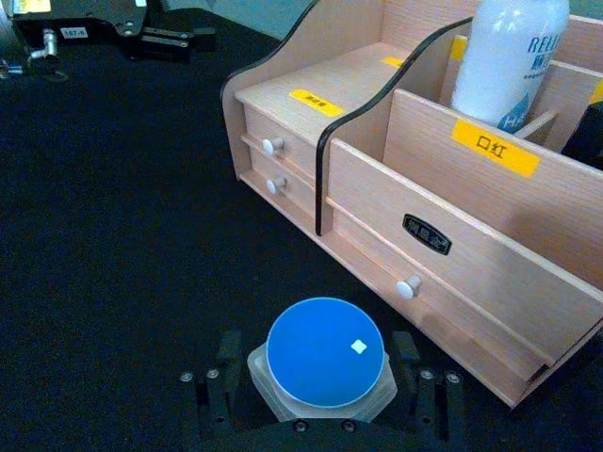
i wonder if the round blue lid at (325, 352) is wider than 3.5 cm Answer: yes
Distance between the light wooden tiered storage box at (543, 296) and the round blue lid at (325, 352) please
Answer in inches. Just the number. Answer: 3.9
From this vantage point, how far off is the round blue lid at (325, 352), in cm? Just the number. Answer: 16.8
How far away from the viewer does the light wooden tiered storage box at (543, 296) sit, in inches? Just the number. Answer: 6.3
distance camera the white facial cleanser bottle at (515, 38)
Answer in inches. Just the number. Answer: 7.1
